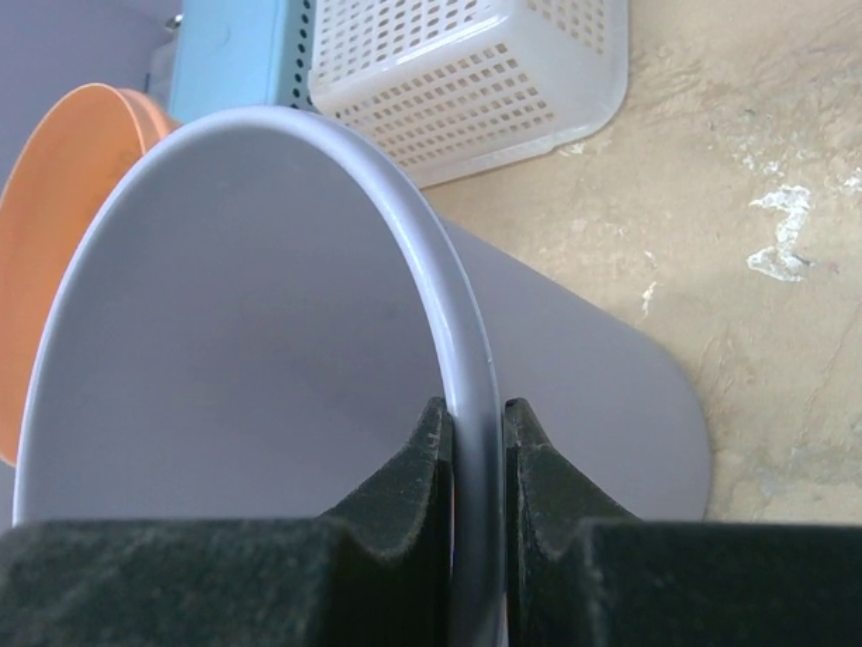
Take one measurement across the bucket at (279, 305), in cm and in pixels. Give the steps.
True size ≈ 33.4 cm
Edge pixels: (62, 283), (704, 503)
Size in the image = √((704 - 62)² + (503 - 283)²) = 679 px
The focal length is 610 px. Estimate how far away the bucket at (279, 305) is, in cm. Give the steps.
Distance from the camera = focal length · true size / size in the image = 610 · 33.4 / 679 = 30.0 cm
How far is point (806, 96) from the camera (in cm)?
36.7
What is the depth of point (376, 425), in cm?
32.1
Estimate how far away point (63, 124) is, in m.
0.40
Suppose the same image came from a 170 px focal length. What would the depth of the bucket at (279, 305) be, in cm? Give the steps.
Distance from the camera = focal length · true size / size in the image = 170 · 33.4 / 679 = 8.4 cm
